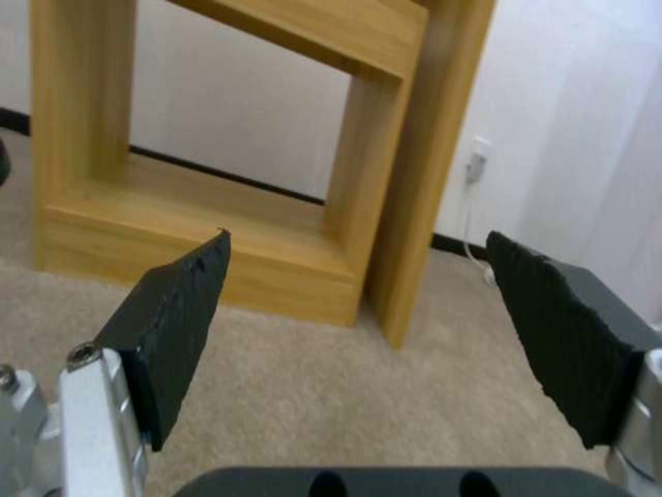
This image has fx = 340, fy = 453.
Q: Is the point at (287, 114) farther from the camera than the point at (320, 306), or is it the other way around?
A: point at (287, 114)
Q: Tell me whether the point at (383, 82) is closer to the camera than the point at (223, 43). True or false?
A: true
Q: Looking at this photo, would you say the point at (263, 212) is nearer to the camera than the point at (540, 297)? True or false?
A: false
